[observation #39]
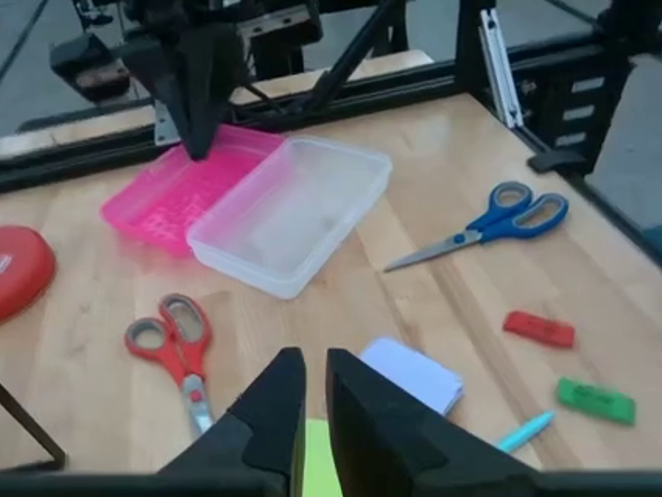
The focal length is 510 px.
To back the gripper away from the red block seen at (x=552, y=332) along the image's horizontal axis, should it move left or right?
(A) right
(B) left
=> B
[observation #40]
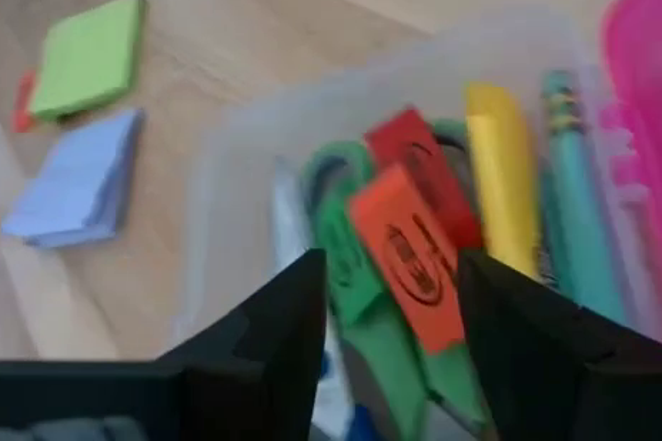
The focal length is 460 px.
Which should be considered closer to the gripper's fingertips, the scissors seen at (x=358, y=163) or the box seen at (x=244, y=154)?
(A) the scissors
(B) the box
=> A
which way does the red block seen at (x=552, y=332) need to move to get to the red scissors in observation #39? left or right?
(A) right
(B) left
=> B
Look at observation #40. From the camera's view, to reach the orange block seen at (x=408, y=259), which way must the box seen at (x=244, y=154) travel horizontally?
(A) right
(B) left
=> A
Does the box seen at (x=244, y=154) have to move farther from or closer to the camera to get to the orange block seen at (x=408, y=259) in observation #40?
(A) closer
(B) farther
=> A
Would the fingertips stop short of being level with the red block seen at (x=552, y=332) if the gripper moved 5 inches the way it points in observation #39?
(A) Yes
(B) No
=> A
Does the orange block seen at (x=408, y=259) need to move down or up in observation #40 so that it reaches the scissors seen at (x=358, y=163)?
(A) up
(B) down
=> A
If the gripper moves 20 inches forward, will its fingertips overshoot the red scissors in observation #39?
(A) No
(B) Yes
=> B
